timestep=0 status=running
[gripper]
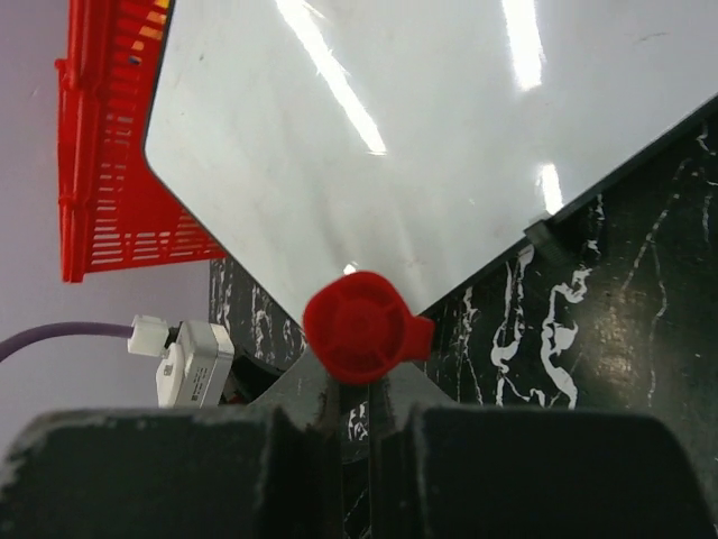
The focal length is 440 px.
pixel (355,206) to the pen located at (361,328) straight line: 9.9 inches
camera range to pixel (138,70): 16.7 inches
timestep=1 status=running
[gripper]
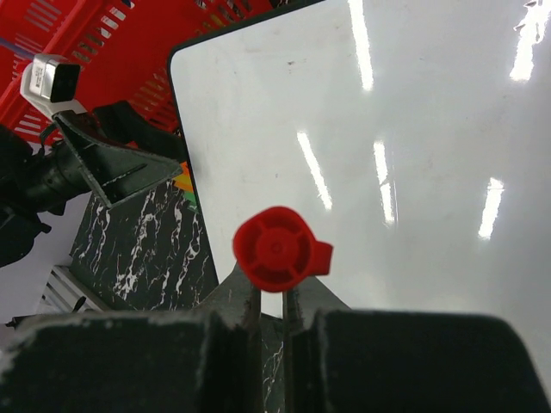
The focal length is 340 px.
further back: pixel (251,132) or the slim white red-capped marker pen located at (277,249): pixel (251,132)
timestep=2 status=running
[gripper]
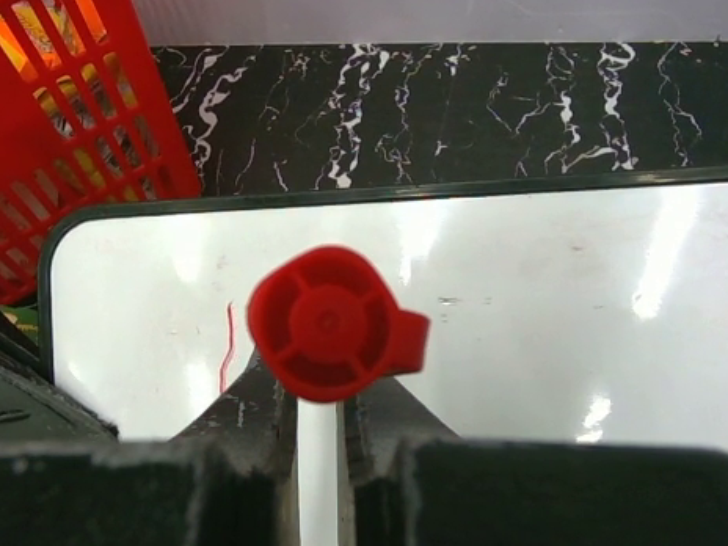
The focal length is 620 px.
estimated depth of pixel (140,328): 9.0 inches
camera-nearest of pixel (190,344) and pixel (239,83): pixel (190,344)
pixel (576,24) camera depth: 20.4 inches
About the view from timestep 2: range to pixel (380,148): 19.6 inches
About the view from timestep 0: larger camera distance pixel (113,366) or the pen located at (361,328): pixel (113,366)
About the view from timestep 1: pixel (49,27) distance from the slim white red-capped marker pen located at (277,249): 31.5 inches
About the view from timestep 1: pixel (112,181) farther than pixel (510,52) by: 6.2 inches
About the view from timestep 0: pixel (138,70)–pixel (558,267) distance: 16.6 inches
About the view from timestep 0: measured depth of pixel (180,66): 13.3 inches
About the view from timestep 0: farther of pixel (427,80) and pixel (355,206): pixel (355,206)
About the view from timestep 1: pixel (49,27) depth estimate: 25.0 inches
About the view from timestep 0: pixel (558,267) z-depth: 11.0 inches
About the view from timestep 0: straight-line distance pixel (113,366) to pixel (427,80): 30.6 inches
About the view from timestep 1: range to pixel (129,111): 16.2 inches
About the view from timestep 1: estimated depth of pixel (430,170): 8.8 inches
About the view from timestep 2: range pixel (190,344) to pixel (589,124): 14.6 inches
